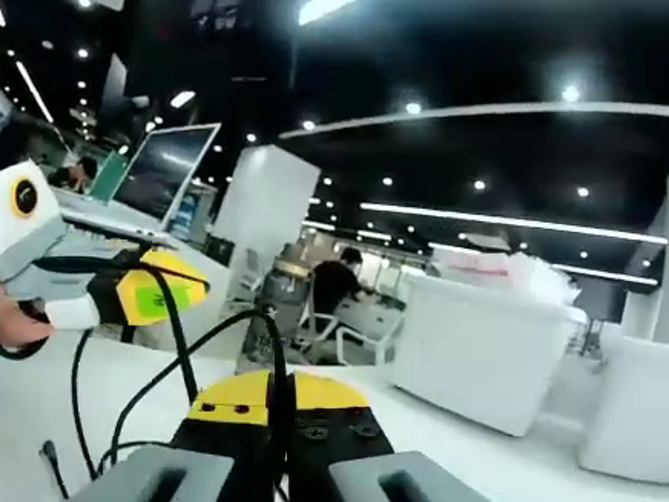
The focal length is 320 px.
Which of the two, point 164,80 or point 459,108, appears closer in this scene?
point 164,80

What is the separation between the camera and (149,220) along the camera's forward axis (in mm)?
540

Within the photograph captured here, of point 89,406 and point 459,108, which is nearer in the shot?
point 89,406

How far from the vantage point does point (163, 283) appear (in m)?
0.154

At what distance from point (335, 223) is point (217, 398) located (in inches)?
232.24

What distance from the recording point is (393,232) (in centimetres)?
588.3

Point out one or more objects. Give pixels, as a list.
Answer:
- black data cable (158,376)

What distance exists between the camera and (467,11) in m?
1.798

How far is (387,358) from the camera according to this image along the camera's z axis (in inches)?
86.99

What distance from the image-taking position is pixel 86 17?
2089mm

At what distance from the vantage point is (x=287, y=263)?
500 mm

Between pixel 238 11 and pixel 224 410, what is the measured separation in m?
0.728

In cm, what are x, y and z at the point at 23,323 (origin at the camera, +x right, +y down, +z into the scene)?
(-20.5, 5.8, 14.0)

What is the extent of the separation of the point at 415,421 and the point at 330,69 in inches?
130.90

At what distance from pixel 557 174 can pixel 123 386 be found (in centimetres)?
437.2

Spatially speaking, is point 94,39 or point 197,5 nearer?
point 197,5

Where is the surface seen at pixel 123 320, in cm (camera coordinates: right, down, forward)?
(-11.5, 4.2, 15.0)

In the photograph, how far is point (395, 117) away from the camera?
125.13 inches
